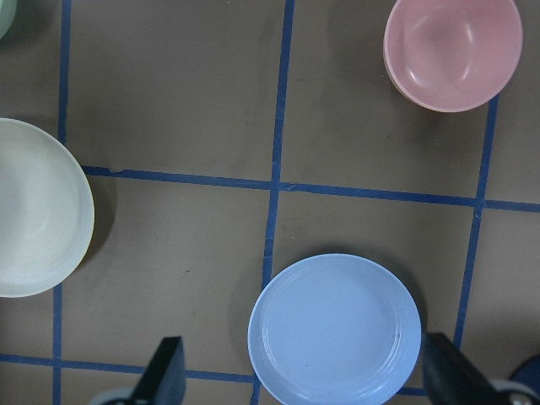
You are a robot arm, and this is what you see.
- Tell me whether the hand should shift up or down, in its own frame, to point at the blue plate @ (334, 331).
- Down.
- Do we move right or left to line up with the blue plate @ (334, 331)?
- Right.
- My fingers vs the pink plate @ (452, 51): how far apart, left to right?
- Right by 18.4 cm.
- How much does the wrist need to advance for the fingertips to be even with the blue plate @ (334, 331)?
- 30.0 cm.
